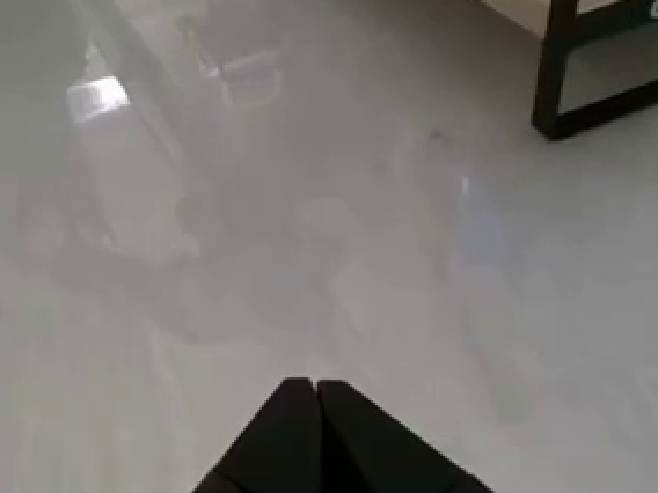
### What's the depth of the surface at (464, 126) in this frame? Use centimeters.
28.3 cm

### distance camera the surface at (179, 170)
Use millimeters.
275 mm

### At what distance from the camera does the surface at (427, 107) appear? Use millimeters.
294 mm

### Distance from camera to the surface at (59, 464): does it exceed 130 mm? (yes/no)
Yes

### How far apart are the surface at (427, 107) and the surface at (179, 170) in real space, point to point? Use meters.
0.097 m

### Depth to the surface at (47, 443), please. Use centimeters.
18.7 cm

